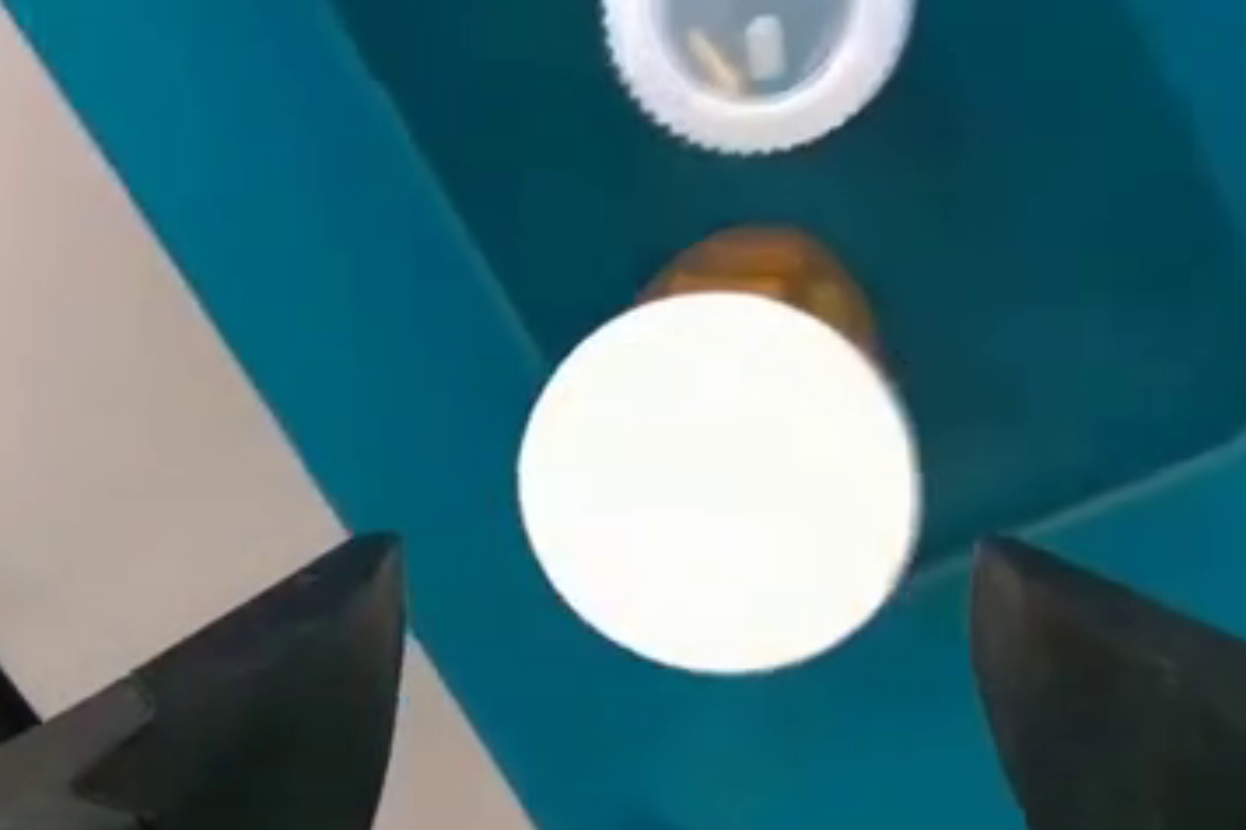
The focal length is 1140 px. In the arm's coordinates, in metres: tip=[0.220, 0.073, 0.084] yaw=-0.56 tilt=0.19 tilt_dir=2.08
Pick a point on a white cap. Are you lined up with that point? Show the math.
White cap: at (722, 460)
Where the gripper would land: (698, 553)
Offset right in the picture ≈ 0.003 m
Offset up in the picture ≈ 0.010 m
Picture right, in the arm's axes = (cos(yaw), sin(yaw)) = (cos(-0.56), sin(-0.56)) = (0.847, -0.531)
Picture up, in the arm's axes = (-sin(yaw), cos(yaw)) = (0.531, 0.847)
Move = offset right × picture right + offset up × picture up = 0.003 × (0.847, -0.531) + 0.010 × (0.531, 0.847) = (0.008, 0.007) m
New position = tip + move = (0.220, 0.073) + (0.008, 0.007) = (0.228, 0.080) m
Distance to move = √(0.008² + 0.007²) = 0.011 m
Lined up (within 0.02 m)? 0.011 < 0.02, so yes
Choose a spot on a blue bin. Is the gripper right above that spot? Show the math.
Blue bin: at (1149, 201)
Where the gripper would land: (698, 553)
Offset right in the picture ≈ 0.061 m
Offset up in the picture ≈ 0.030 m
Picture right, in the arm's axes = (cos(yaw), sin(yaw)) = (cos(-0.56), sin(-0.56)) = (0.847, -0.531)
Picture up, in the arm's axes = (-sin(yaw), cos(yaw)) = (0.531, 0.847)
Move = offset right × picture right + offset up × picture up = 0.061 × (0.847, -0.531) + 0.030 × (0.531, 0.847) = (0.068, -0.007) m
New position = tip + move = (0.220, 0.073) + (0.068, -0.007) = (0.288, 0.066) m
Distance to move = √(0.068² + (-0.007)²) = 0.068 m
Lined up (within 0.02 m)? 0.068 ≥ 0.02, so no
